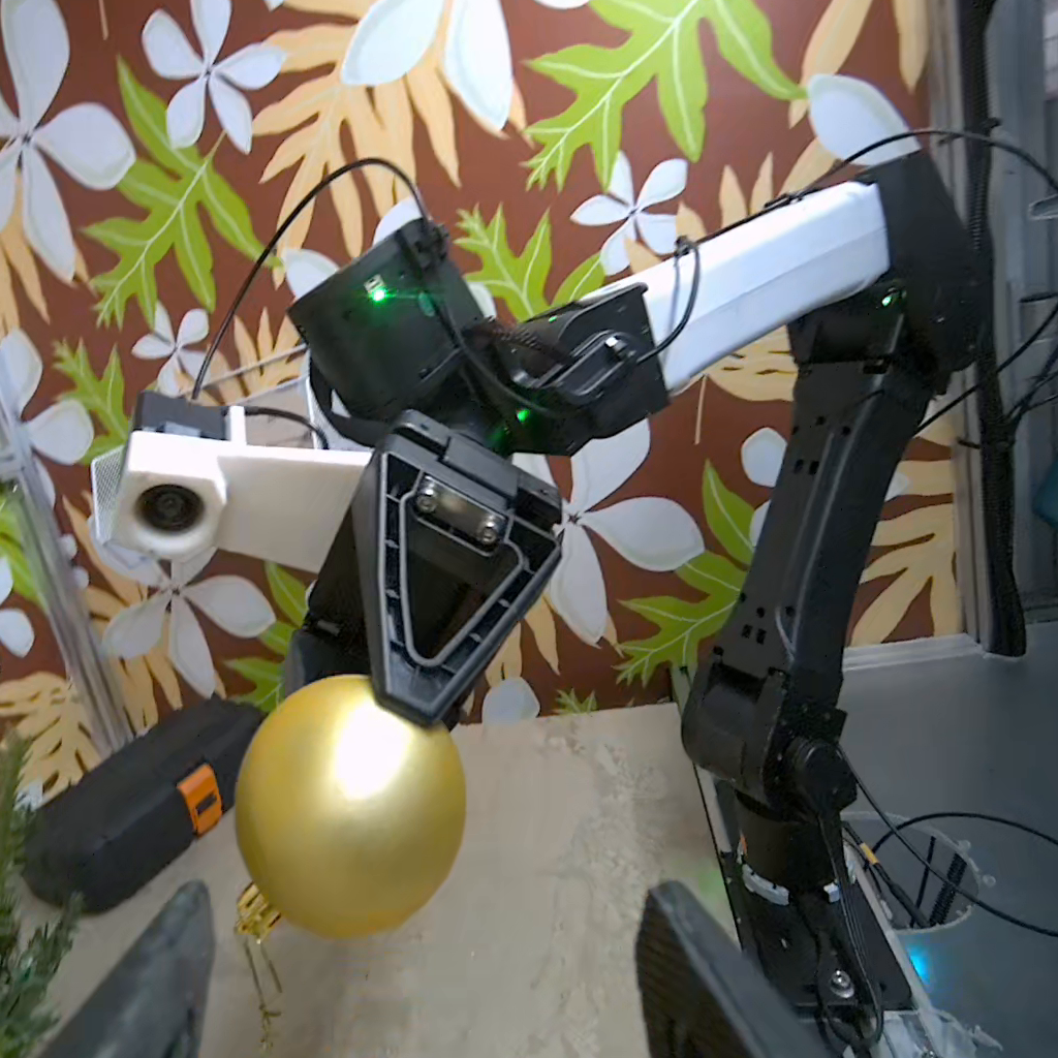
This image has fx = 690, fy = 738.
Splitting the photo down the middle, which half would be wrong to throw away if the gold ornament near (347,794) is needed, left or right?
left
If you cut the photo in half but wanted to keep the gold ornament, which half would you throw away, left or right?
right
